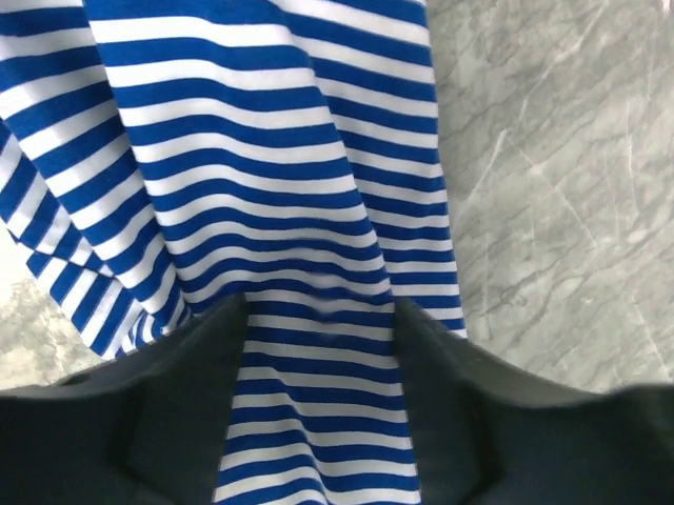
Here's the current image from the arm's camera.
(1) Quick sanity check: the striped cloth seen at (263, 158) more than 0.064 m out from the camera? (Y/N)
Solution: Y
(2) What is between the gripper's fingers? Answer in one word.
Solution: Cloth
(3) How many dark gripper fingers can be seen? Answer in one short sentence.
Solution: Two dark gripper fingers can be seen.
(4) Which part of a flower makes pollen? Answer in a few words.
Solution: The anther of the stamen
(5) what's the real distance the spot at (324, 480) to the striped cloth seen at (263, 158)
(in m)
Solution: 0.117 m
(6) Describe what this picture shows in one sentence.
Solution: A blue and white striped cloth lies loosely folded on a grey marbled surface, with dark, blurred gripper fingers at the bottom of the view.
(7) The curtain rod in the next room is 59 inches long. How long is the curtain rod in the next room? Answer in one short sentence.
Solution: The curtain rod is 59 inches long.
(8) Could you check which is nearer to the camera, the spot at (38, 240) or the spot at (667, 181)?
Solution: the spot at (38, 240)
